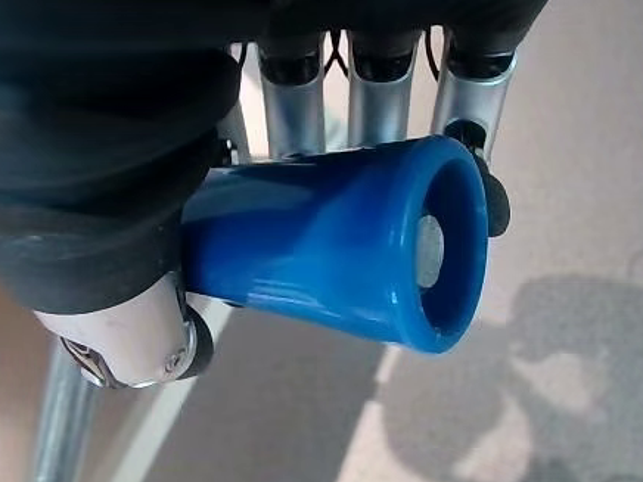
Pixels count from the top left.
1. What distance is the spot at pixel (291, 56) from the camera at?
Roughly 13.6 centimetres from the viewpoint.
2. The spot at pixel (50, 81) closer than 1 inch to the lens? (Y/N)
N
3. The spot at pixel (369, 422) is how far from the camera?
I'd say 53.9 centimetres.
